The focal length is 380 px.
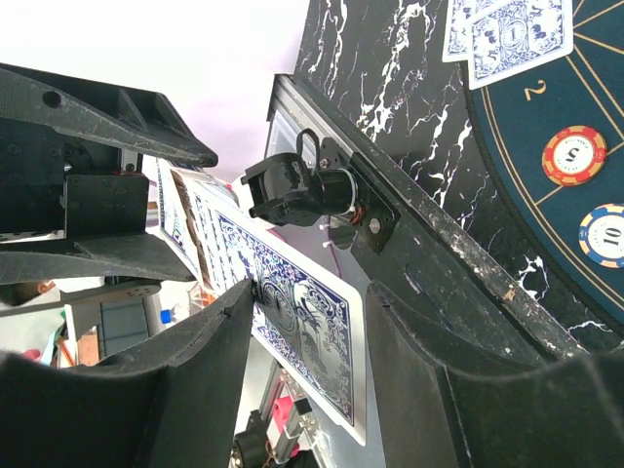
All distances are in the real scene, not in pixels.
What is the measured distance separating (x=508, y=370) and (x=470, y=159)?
338 mm

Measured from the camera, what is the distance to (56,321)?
8.628ft

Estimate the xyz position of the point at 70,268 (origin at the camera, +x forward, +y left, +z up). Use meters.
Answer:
(0.213, 0.136, -0.017)

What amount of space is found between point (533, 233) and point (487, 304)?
0.091 meters

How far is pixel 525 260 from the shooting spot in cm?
32.8

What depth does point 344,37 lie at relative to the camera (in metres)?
0.522

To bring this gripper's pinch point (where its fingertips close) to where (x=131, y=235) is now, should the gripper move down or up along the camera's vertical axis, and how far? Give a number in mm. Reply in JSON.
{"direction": "up", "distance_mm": 21}

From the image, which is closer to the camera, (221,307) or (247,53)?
(221,307)

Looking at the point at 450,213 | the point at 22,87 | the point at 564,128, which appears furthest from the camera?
the point at 450,213

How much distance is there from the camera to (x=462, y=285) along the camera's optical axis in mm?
397

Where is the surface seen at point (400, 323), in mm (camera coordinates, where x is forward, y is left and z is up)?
(99, -23, -22)

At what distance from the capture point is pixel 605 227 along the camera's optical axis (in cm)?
24.6

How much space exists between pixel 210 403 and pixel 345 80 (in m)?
0.519

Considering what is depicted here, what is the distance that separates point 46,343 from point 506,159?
3018 millimetres

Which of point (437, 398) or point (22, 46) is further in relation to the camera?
point (22, 46)

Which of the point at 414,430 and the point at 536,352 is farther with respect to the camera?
the point at 536,352

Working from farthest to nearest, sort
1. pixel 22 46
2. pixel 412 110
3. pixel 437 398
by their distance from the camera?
1. pixel 22 46
2. pixel 412 110
3. pixel 437 398

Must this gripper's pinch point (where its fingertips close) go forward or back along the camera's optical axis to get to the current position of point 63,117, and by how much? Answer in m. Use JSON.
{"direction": "forward", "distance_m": 0.037}

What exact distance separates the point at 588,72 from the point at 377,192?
0.262m

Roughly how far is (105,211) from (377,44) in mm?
375

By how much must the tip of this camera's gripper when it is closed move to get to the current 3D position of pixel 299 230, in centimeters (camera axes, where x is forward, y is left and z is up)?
(56.4, 2.2, 3.3)

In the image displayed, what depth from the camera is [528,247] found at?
32.2 centimetres

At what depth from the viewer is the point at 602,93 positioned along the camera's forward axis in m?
0.259

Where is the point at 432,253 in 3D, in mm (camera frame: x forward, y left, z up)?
(430, -135, -18)

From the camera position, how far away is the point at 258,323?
0.517 ft

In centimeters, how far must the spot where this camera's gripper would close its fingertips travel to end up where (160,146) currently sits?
10.6

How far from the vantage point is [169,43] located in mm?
604
